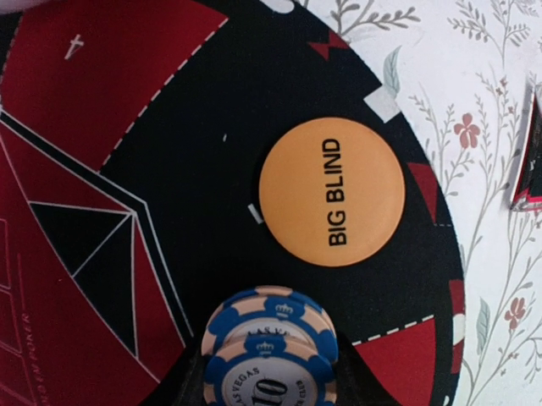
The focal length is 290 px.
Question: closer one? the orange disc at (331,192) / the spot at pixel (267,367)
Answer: the spot at pixel (267,367)

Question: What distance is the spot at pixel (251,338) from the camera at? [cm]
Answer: 6.7 cm

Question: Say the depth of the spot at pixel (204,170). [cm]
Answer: 9.6 cm

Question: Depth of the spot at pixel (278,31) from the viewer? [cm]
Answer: 9.6 cm

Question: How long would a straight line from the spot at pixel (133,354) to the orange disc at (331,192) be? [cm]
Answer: 9.9 cm

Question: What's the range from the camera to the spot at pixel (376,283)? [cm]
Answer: 9.4 cm

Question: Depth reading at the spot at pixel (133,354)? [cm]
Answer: 9.7 cm

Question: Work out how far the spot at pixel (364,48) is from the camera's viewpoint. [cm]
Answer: 9.6 cm

